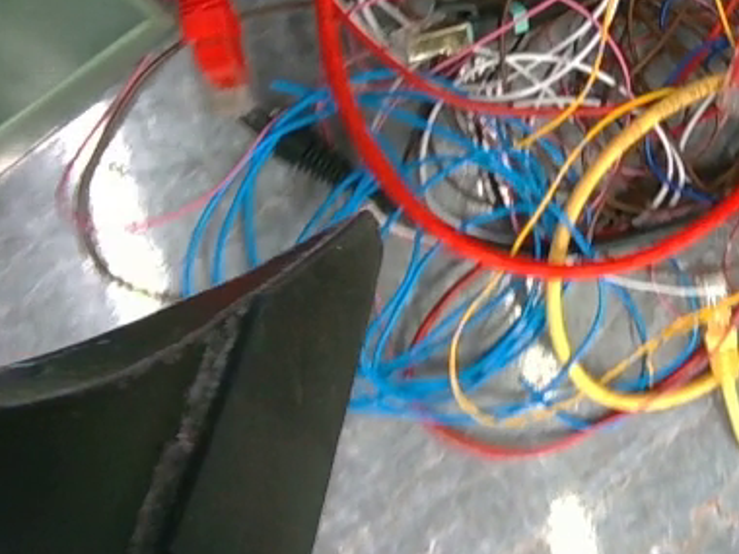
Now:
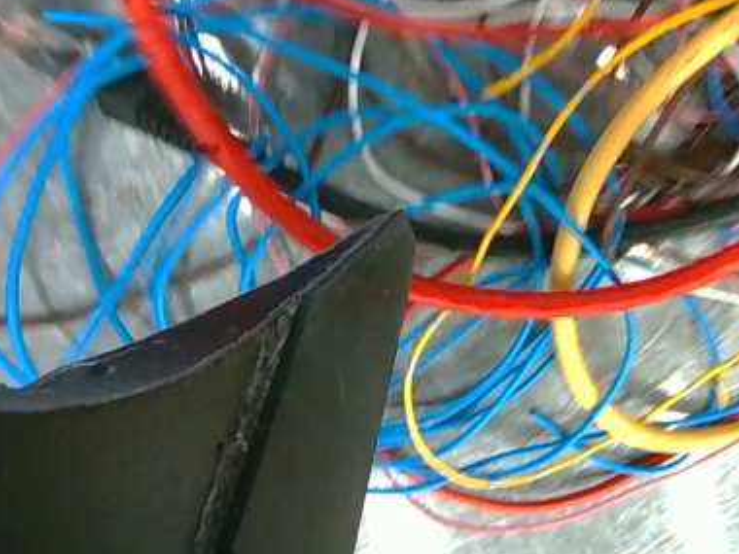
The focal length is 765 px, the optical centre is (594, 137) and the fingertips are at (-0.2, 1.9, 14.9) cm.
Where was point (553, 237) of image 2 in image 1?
[549, 244]
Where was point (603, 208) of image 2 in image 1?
[582, 225]
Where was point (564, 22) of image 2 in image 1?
[561, 107]
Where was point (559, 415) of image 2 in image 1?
[537, 381]
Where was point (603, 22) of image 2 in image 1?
[583, 107]
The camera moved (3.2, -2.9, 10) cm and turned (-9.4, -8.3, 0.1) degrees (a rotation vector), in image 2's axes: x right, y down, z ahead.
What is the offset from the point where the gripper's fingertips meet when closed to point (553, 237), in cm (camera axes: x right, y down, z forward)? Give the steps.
Match in image 1: (549, 244)
Lens distortion: small
Without the rotation = (549, 244) rotated by (9.4, 8.3, -0.1) degrees = (660, 118)
Shift in y = 118 − 237 = -119 px
Pixels from centre = 118 − 137 = -19 px
Depth = (focal length × move down − pixels from centre × move ahead) ÷ shift = (765 × (-2.9) − (-19) × 10) ÷ (-119) = (-2218.5 − (-190)) ÷ (-119) = -2028.5 ÷ (-119) = 17.0 cm
Right of the camera = (x − centre x) × depth ÷ focal length = (553 − 594) × 17.0 ÷ 765 = -0.9 cm
Down from the camera = (y − centre y) × depth ÷ focal length = (237 − 137) × 17.0 ÷ 765 = 2.2 cm
Offset = (right, down, depth) − fingertips = (-0.9, 2.2, 17.0) − (-0.2, 1.9, 14.9) = (-0.7, 0.3, 2.1) cm
Is that point where the fingertips would close? no
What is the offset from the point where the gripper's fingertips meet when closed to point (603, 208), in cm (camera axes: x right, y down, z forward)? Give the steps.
Match in image 1: (582, 225)
Lens distortion: small
Without the rotation = (582, 225) rotated by (9.4, 8.3, -0.1) degrees = (693, 99)
Shift in y = 99 − 208 = -109 px
Pixels from centre = 99 − 137 = -38 px
Depth = (focal length × move down − pixels from centre × move ahead) ÷ shift = (765 × (-2.9) − (-38) × 10) ÷ (-109) = (-2218.5 − (-380)) ÷ (-109) = -1838.5 ÷ (-109) = 16.9 cm
Right of the camera = (x − centre x) × depth ÷ focal length = (603 − 594) × 16.9 ÷ 765 = 0.2 cm
Down from the camera = (y − centre y) × depth ÷ focal length = (208 − 137) × 16.9 ÷ 765 = 1.6 cm
Offset = (right, down, depth) − fingertips = (0.2, 1.6, 16.9) − (-0.2, 1.9, 14.9) = (0.4, -0.3, 2.0) cm
Is that point where the fingertips would close? maybe
